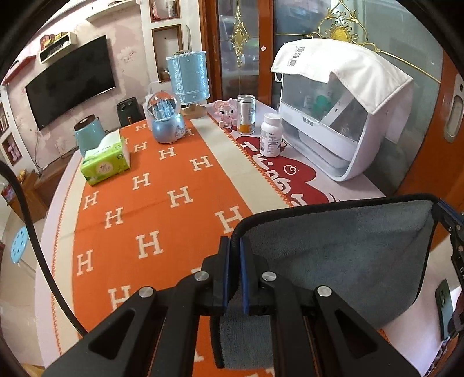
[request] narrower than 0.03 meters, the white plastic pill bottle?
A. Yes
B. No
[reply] B
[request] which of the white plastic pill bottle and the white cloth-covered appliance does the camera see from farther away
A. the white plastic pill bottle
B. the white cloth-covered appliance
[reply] A
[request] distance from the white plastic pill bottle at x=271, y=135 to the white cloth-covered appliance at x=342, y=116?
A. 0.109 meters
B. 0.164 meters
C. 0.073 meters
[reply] B
